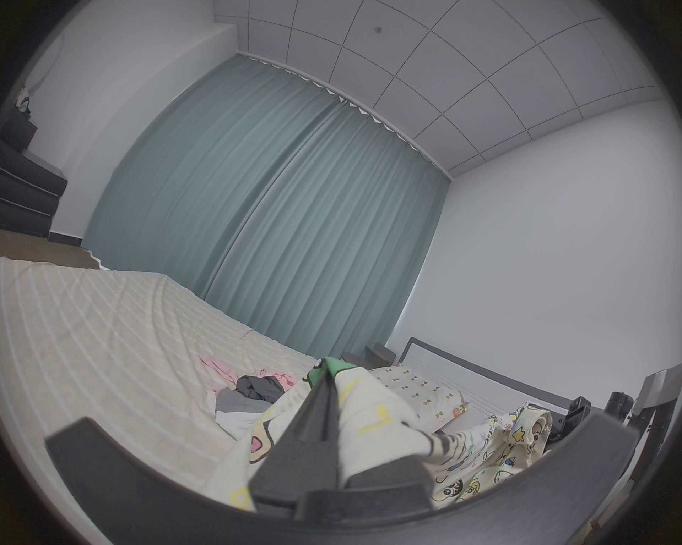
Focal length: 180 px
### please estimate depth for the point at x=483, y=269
114.3 centimetres

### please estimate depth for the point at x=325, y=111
158.8 centimetres

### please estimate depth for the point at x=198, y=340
64.6 centimetres

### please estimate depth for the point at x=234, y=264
135.6 centimetres

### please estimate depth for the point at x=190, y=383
40.4 centimetres

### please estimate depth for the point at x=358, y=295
168.1 centimetres

